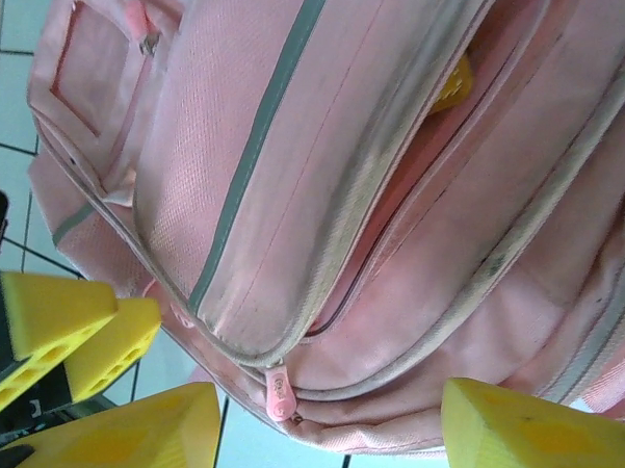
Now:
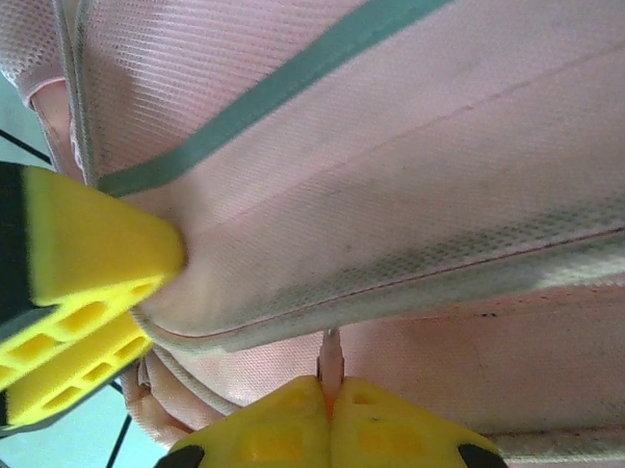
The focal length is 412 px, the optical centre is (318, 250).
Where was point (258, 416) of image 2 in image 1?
on the gripper
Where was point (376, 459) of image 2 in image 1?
on the gripper
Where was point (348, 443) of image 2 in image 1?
on the gripper
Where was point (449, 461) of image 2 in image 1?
on the gripper
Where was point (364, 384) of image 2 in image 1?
on the gripper
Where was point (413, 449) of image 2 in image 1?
on the gripper
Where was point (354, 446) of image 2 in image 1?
on the gripper
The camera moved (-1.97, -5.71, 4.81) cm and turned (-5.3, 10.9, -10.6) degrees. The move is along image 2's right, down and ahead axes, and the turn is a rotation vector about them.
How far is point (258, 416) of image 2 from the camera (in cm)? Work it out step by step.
Same point in image 1: it moves with the camera, so can't triangulate
Estimated depth ≈ 7.3 cm
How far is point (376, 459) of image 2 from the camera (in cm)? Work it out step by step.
Same point in image 1: it moves with the camera, so can't triangulate
Estimated depth ≈ 6.0 cm
